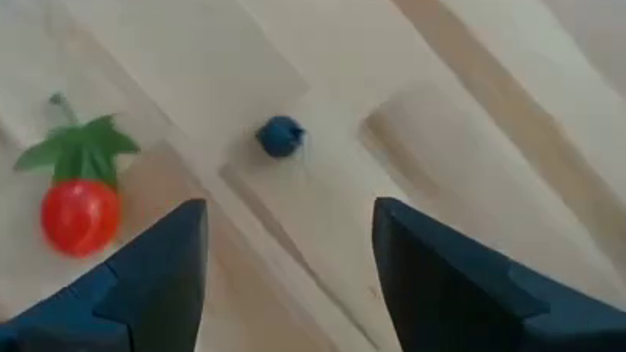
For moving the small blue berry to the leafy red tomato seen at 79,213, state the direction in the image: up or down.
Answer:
down
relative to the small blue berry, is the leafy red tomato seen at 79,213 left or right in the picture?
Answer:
left
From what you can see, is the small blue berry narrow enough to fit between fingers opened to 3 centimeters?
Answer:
Yep
